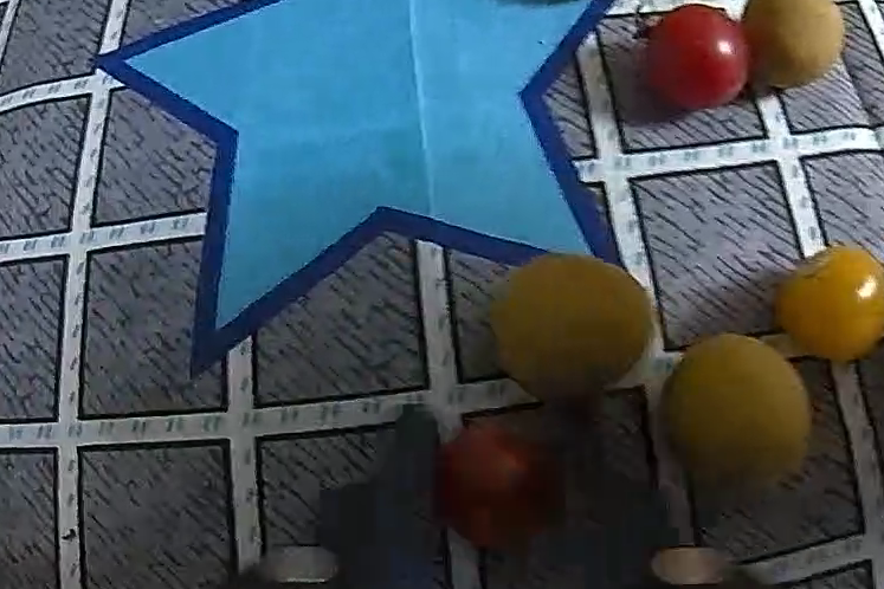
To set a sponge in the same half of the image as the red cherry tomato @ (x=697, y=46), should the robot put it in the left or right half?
right
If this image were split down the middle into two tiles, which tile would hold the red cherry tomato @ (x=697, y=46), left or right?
right
